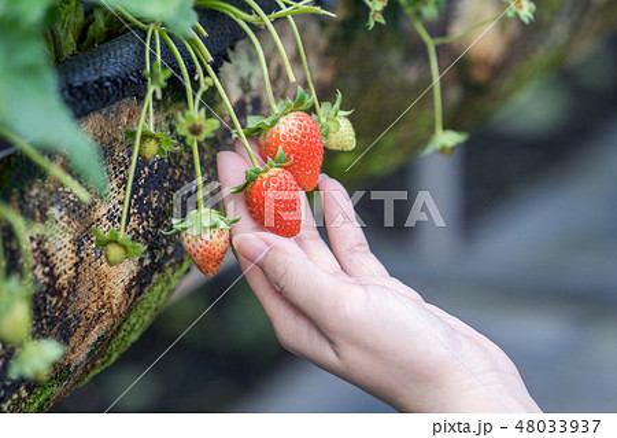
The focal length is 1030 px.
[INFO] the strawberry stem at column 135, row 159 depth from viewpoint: 40cm
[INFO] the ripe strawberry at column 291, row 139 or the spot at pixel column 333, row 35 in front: The ripe strawberry at column 291, row 139
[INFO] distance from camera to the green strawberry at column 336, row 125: 48cm
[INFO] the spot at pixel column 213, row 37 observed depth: 46cm
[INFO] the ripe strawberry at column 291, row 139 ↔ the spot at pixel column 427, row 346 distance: 12cm
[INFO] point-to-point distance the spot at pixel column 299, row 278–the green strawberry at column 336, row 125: 7cm
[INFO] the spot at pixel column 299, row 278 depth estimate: 46cm
